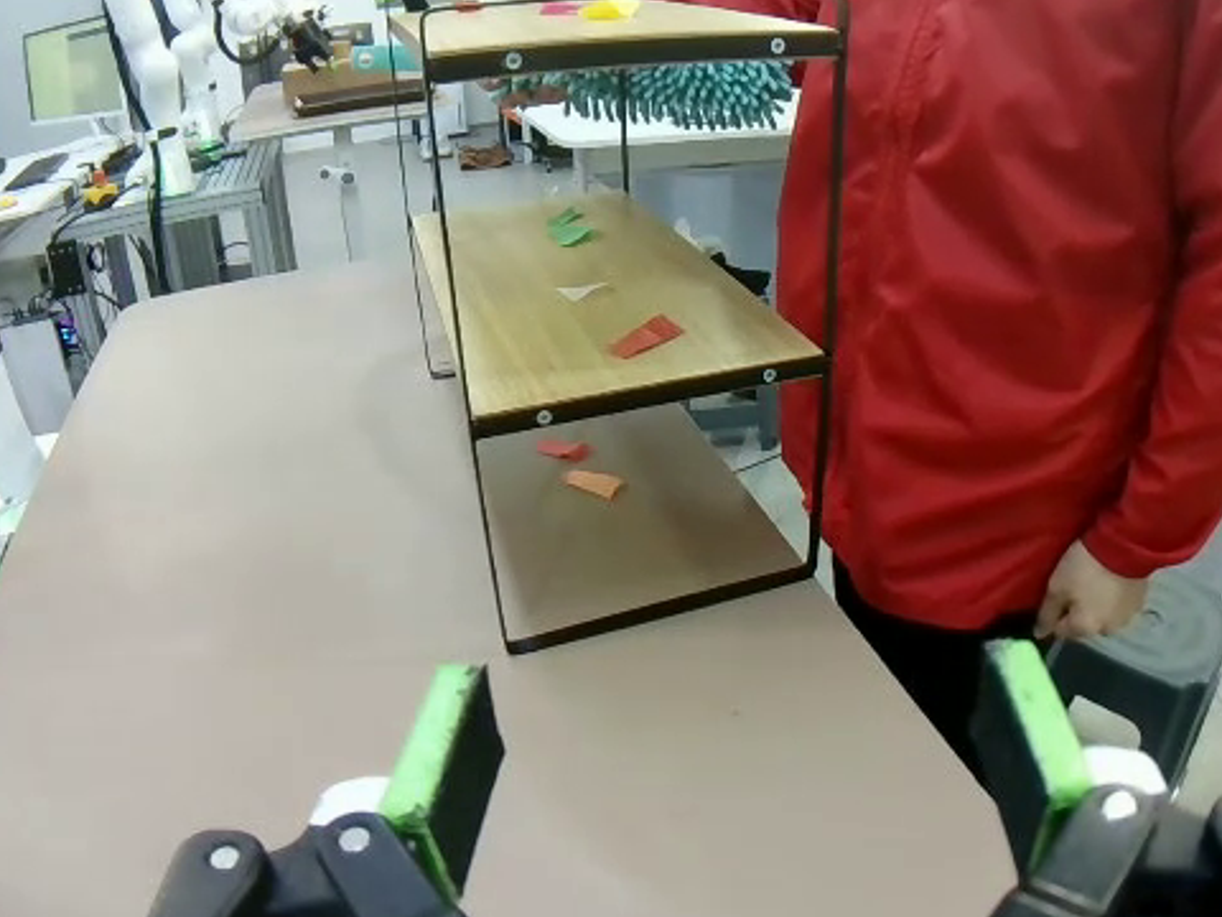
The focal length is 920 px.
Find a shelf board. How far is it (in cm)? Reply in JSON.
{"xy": [589, 566], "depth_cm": 60.9}
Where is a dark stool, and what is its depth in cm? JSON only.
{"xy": [1154, 671], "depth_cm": 103.4}
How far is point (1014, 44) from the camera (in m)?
0.49
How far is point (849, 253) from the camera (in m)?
0.65
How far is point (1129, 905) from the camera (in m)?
0.09
